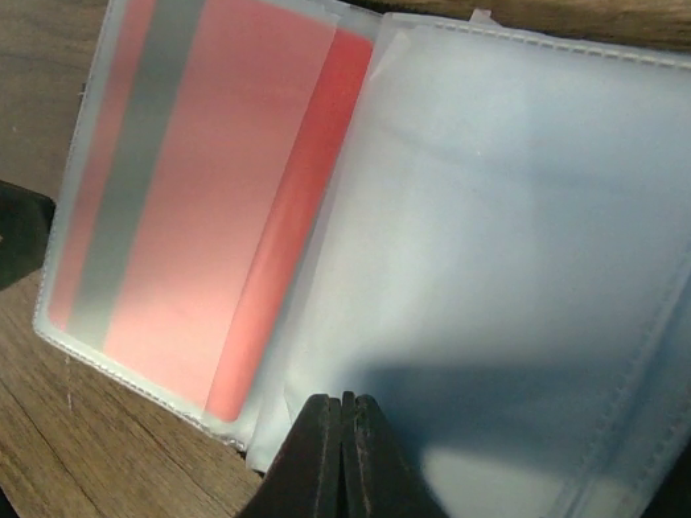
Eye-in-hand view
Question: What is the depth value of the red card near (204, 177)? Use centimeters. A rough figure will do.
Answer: Measured from the camera, the red card near (204, 177) is 11 cm away.

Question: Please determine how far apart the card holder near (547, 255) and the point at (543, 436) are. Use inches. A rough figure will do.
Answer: From the card holder near (547, 255) to the point at (543, 436) it is 1 in.

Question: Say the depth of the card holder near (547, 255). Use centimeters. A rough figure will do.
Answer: Looking through the camera, the card holder near (547, 255) is about 7 cm away.

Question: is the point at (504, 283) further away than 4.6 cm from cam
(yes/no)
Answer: yes

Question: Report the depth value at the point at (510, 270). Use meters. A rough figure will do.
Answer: The point at (510, 270) appears at a camera distance of 0.08 m.

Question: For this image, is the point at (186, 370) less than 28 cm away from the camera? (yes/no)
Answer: yes

